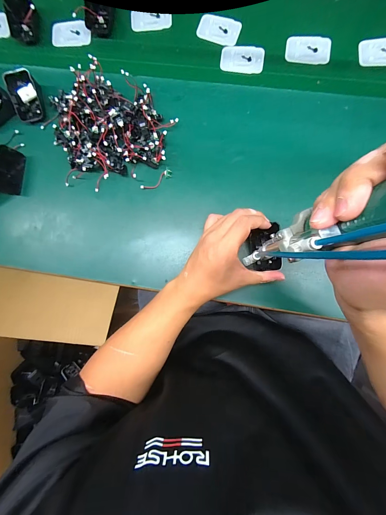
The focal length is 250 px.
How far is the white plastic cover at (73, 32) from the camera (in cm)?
43.0
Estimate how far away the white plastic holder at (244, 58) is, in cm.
40.8
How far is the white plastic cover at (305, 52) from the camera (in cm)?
40.0
